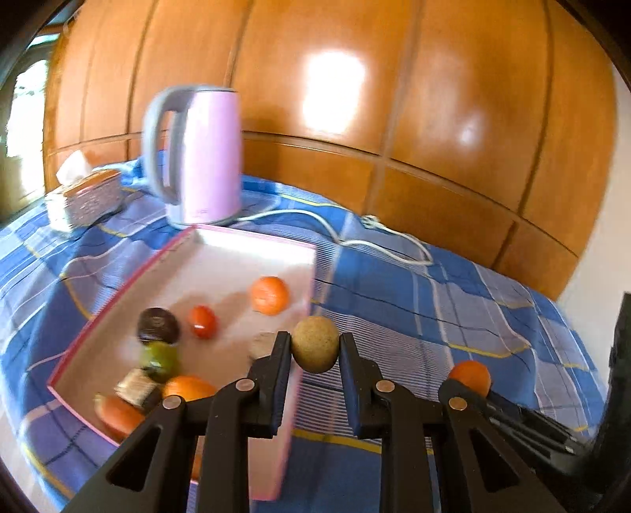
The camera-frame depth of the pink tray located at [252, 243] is 33.2 cm.
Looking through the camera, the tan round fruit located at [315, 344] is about 10.8 cm away.
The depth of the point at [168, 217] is 36.5 cm.
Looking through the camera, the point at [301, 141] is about 47.9 cm away.
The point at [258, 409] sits 7.1 cm from the camera.
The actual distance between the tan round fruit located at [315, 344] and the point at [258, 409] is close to 4.4 cm.
